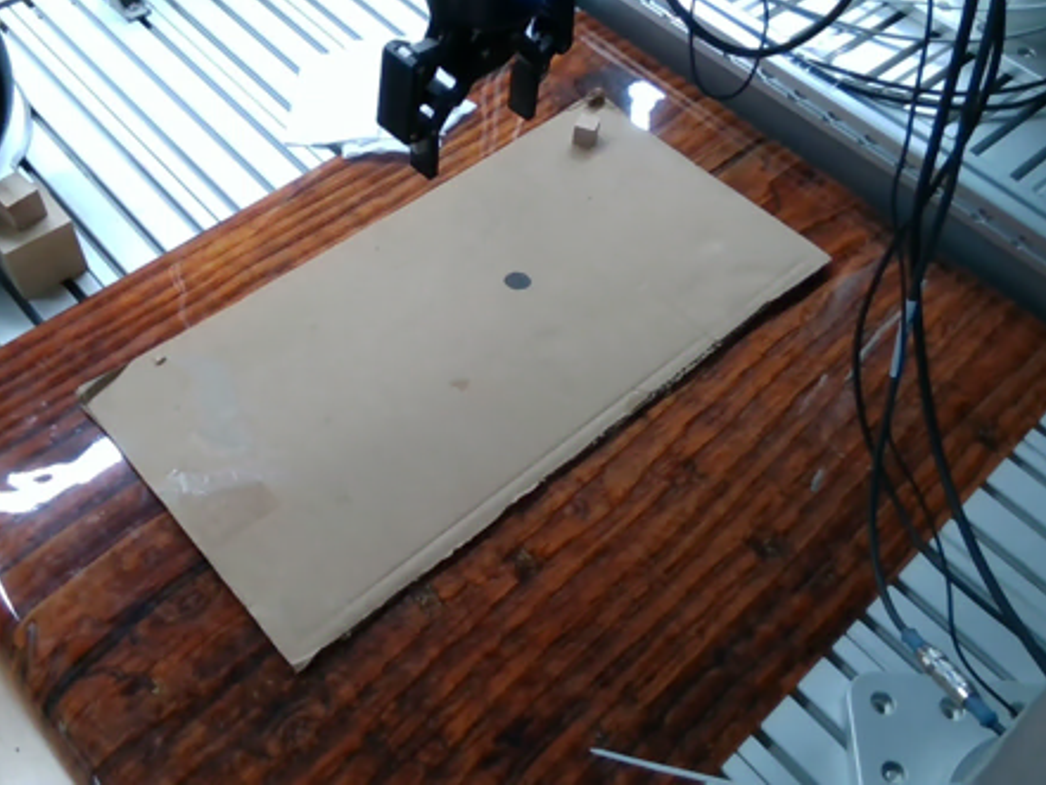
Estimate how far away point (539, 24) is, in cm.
72.9
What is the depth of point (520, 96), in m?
0.753
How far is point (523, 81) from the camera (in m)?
0.743
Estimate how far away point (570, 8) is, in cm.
70.6
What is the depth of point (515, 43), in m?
0.677
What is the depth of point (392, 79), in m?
0.656
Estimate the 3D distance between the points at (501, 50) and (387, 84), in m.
0.080
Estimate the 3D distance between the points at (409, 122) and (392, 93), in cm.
2.0
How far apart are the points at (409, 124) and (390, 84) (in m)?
0.027
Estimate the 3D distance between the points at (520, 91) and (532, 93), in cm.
1.2
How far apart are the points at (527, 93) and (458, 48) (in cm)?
10.2
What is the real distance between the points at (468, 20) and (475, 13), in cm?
0.7
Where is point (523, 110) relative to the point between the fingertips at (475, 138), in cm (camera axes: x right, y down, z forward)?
3.3, -2.2, 1.3
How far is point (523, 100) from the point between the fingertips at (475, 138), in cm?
4.4
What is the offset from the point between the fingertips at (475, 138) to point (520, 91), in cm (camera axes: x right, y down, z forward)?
3.1, -3.3, 0.5
